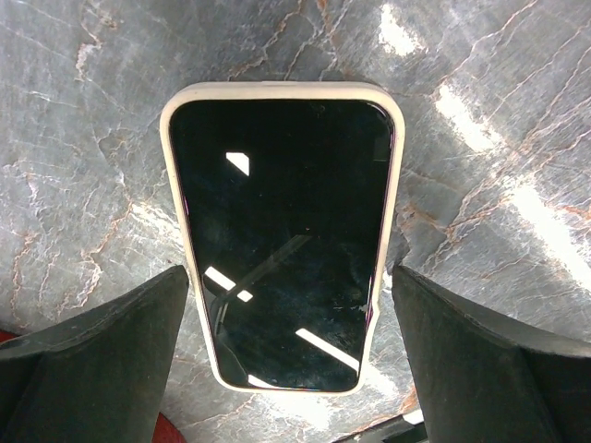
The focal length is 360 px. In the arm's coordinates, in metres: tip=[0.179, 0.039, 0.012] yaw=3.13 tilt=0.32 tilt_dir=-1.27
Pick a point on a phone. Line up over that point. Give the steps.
Phone: pixel (283, 168)
Going straight down, the gripper lands at: (289, 272)
Gap right in the picture ≈ -0.001 m
Gap up in the picture ≈ 0.049 m
Picture right, in the arm's axes = (cos(yaw), sin(yaw)) = (cos(3.13), sin(3.13)) = (-1.000, 0.012)
Picture up, in the arm's axes = (-sin(yaw), cos(yaw)) = (-0.012, -1.000)
Move = gap right · picture right + gap up · picture up = -0.001 · (-1.000, 0.012) + 0.049 · (-0.012, -1.000) = (0.000, -0.049) m
Goal = tip + move = (0.179, 0.039) + (0.000, -0.049) = (0.179, -0.010) m
Length of the move = √(0.000² + (-0.049)²) = 0.049 m
Lined up to begin with (within 0.02 m)? 0.049 ≥ 0.02, so no
